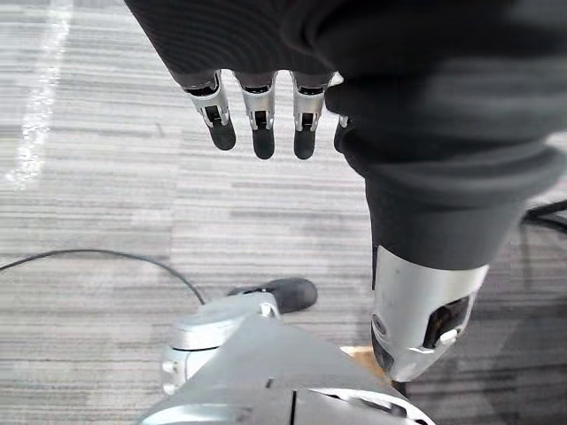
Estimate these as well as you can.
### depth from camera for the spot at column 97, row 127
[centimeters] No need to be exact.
58 centimeters

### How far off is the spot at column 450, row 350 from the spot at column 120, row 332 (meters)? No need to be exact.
0.64 meters

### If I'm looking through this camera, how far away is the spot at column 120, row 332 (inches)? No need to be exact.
20 inches

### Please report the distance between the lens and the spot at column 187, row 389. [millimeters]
140 millimeters

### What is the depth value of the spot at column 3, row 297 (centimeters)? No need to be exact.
49 centimeters

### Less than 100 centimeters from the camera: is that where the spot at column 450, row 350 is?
yes

